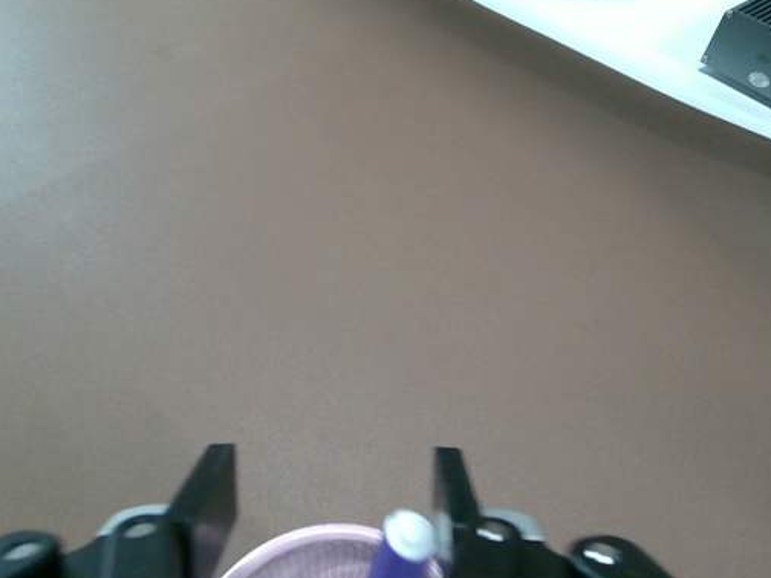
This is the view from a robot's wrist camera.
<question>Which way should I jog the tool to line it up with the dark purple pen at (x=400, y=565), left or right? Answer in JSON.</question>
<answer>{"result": "right"}</answer>
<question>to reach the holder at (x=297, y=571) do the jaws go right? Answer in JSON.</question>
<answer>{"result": false}</answer>
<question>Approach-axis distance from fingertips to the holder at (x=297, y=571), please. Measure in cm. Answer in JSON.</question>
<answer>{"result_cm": 7.3}</answer>
